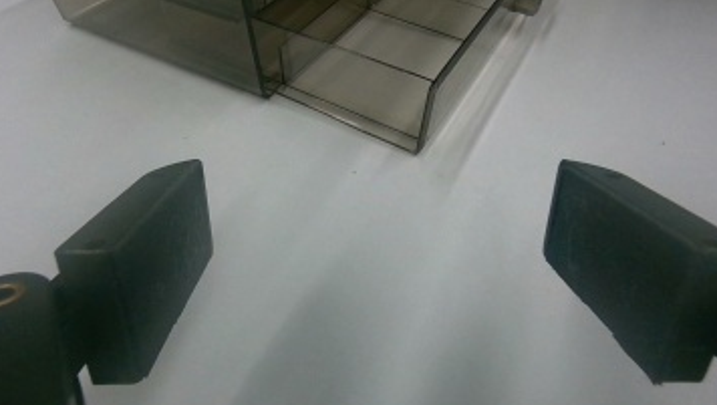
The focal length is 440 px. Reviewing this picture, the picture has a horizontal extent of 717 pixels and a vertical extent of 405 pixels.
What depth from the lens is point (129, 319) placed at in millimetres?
67

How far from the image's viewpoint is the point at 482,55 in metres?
0.204

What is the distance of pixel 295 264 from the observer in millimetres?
133

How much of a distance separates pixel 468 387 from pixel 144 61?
0.635 feet

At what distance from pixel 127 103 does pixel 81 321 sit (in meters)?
0.143

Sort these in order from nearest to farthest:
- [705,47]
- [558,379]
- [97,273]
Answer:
[97,273] < [558,379] < [705,47]

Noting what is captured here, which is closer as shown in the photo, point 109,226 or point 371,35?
point 109,226

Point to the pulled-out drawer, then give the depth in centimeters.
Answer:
[395, 63], 20.0 centimeters

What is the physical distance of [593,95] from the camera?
18.5 centimetres

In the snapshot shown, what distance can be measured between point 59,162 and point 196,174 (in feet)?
0.351

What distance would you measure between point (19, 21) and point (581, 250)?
0.942 ft

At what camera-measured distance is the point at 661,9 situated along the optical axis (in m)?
0.231

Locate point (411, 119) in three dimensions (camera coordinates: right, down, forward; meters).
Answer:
(0.021, -0.033, 0.174)

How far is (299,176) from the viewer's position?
0.512 feet

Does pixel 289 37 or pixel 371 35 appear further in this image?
pixel 371 35

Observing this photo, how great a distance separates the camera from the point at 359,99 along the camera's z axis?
18.3 cm

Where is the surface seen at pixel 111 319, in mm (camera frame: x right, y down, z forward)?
(-38, 18, 66)

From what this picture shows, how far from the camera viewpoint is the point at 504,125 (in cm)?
17.3
